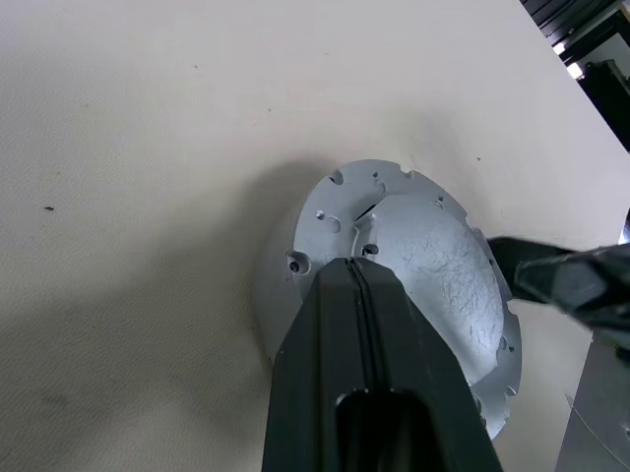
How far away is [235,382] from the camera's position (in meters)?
0.116

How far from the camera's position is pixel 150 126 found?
129 mm

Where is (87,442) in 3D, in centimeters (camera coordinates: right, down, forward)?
(-5.5, 4.9, 9.2)

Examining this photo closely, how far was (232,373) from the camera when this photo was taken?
4.59 inches

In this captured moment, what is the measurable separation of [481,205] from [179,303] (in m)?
0.186

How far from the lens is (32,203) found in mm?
102

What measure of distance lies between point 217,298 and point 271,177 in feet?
0.177

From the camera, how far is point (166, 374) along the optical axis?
0.107m

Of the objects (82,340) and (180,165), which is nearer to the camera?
(82,340)

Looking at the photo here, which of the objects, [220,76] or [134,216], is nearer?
[134,216]

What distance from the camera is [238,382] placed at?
0.117 metres

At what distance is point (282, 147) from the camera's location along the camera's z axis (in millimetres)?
160

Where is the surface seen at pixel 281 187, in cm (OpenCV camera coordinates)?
(-1.3, -2.0, 15.3)

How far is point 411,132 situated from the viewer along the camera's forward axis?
0.217 metres

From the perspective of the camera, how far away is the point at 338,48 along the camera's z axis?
205 millimetres

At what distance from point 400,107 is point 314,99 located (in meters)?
0.061

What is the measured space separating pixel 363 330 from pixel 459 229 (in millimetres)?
82

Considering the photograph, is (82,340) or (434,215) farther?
(434,215)

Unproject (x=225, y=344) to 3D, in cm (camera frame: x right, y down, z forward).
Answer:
(-2.7, 3.3, 11.9)

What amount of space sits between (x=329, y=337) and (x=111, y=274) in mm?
73

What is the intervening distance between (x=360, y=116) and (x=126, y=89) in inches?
4.35
